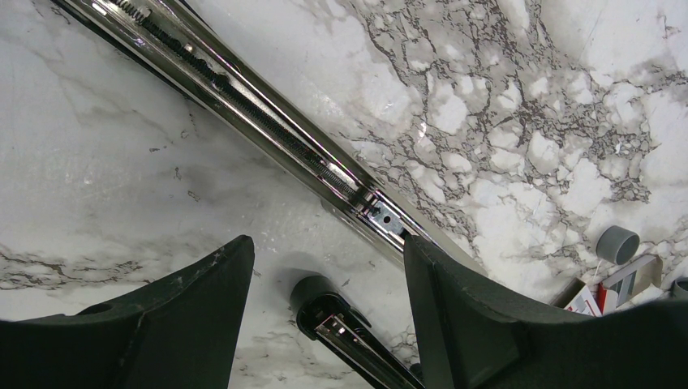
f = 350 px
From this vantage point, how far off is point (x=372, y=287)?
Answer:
225 millimeters
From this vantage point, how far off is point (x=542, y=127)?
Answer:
234 millimeters
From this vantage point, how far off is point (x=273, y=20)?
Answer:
149 millimeters
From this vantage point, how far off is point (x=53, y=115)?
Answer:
131 millimeters
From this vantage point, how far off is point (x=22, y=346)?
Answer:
44 millimeters
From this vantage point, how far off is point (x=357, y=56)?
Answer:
169 millimeters
